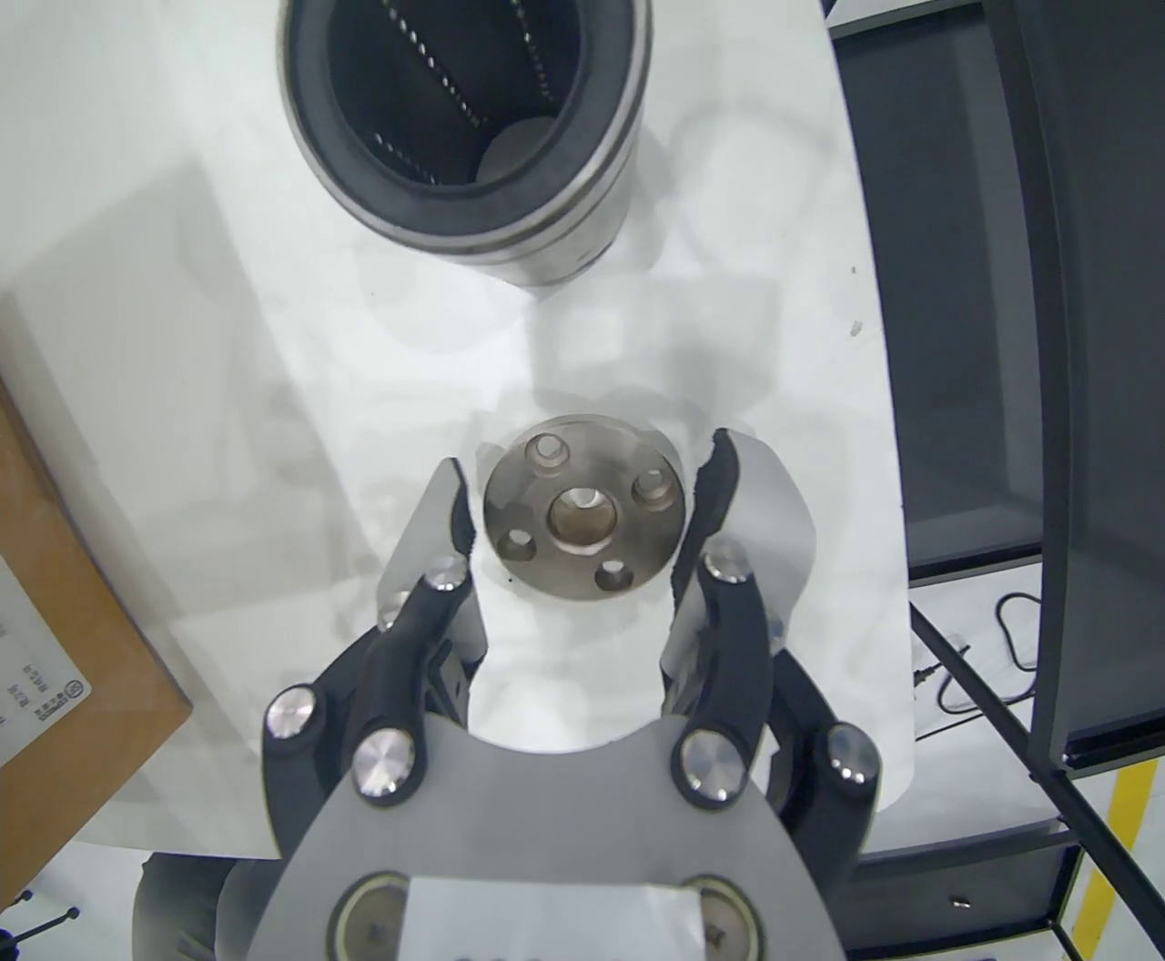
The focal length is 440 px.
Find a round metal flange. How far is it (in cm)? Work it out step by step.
Location: (582, 522)
Edges: (584, 415), (584, 599)
Size in pixels = 599 − 415 = 184 px
Real size ≈ 5.1 cm
Depth = focal length × real size / size in pixels = 440 × 5.1 / 184 = 12.2 cm
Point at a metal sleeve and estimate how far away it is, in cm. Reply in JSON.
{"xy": [601, 182], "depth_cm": 5.9}
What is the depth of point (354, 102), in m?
0.061
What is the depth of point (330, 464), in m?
0.152
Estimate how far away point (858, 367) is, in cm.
12.0
